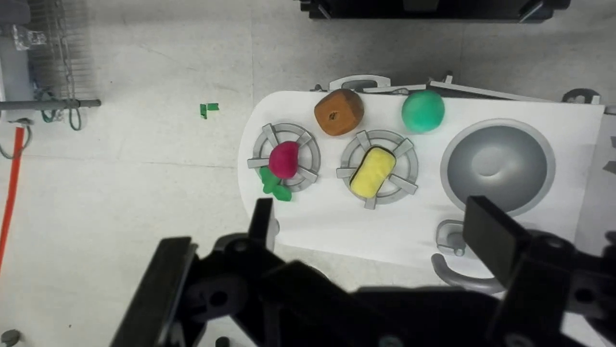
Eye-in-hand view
[INFO] the green ball located at [423, 111] range from camera: 54.9 centimetres
[INFO] the green ball located at [423, 111] ↔ the sink located at [500, 162] distance: 15.7 centimetres
[INFO] less depth (the sink located at [500, 162] vs the white countertop located at [337, 223]): The sink
[INFO] proximity winner pixel [579, 38] vs pixel [3, 172]: Pixel [579, 38]
